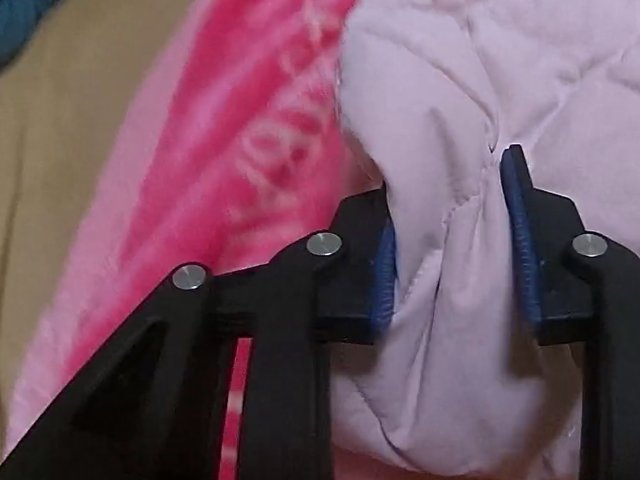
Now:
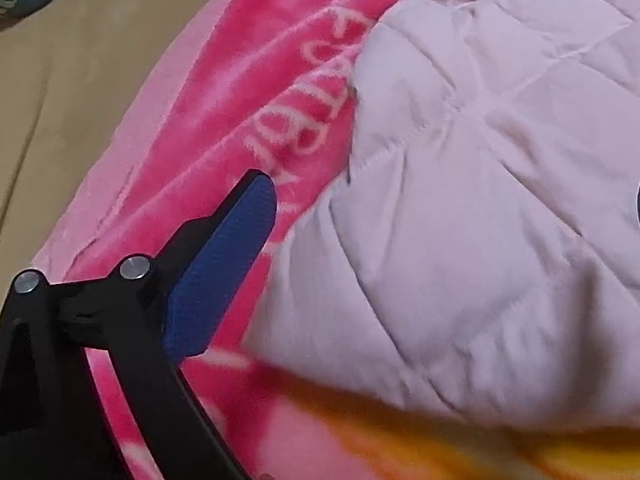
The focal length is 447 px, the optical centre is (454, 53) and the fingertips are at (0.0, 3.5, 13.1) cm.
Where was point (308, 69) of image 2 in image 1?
[288, 81]
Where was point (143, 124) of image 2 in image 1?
[128, 168]
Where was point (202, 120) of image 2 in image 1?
[187, 153]
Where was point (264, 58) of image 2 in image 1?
[242, 78]
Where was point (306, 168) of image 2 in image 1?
[305, 186]
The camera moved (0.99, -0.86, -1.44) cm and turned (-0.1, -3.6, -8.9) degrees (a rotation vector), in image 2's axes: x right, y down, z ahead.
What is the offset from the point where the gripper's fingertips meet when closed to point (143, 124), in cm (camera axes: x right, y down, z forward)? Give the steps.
Match in image 1: (128, 168)
Lens distortion: too large to triangulate
Estimated depth ≈ 26.2 cm
Right of the camera ≈ -22.4 cm
Down from the camera ≈ 5.1 cm
Offset = (right, down, depth) - fingertips = (-22.4, 5.1, 26.2) - (0.0, 3.5, 13.1) = (-22.4, 1.6, 13.1) cm
Is that point where the fingertips would close? no
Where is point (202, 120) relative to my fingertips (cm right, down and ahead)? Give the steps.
Match in image 1: (187, 153)
Lens distortion: too large to triangulate
Estimated depth ≈ 27.0 cm
Right of the camera ≈ -17.4 cm
Down from the camera ≈ 4.6 cm
Offset = (right, down, depth) - fingertips = (-17.4, 4.6, 27.0) - (0.0, 3.5, 13.1) = (-17.4, 1.1, 13.9) cm
Is that point where the fingertips would close? no
